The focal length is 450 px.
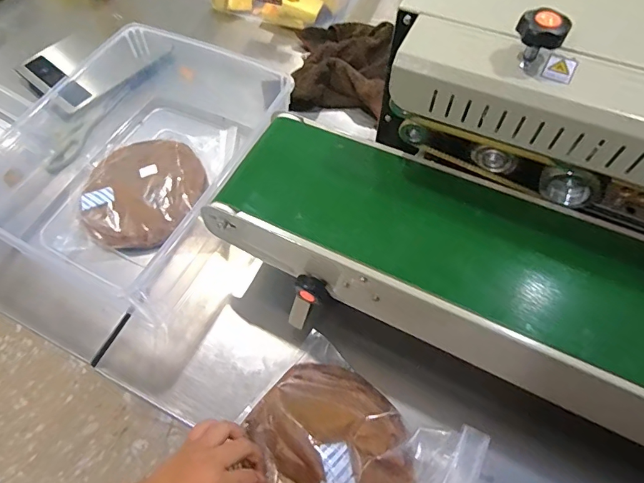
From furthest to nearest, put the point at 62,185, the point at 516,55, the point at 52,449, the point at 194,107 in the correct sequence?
the point at 52,449 → the point at 194,107 → the point at 62,185 → the point at 516,55

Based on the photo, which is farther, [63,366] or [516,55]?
[63,366]

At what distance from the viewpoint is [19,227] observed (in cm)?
59.3

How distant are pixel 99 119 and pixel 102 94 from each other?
42 millimetres

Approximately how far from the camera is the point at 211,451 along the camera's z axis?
0.409m

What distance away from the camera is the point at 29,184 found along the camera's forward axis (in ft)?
2.021

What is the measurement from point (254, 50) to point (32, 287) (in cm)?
53.2

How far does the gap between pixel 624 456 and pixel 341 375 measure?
11.94 inches

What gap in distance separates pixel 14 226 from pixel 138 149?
0.665 feet

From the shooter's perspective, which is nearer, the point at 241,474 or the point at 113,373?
the point at 241,474

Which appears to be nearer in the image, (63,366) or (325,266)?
(325,266)

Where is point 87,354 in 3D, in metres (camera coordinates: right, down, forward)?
(-0.278, 0.133, 0.511)

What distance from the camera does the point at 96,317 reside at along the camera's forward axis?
537mm

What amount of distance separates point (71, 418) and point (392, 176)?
1133 millimetres

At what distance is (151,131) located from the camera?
690 millimetres

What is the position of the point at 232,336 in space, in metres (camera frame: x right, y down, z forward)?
(-0.108, 0.113, 0.532)

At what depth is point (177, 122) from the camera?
0.692 m

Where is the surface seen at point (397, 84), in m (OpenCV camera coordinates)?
(0.067, -0.144, 0.413)

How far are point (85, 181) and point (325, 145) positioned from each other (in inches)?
14.74

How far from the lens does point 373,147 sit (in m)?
0.507

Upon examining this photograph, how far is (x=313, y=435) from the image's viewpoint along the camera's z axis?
0.463m

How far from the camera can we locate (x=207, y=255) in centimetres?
58.1

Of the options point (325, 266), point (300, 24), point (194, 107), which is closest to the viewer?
point (325, 266)
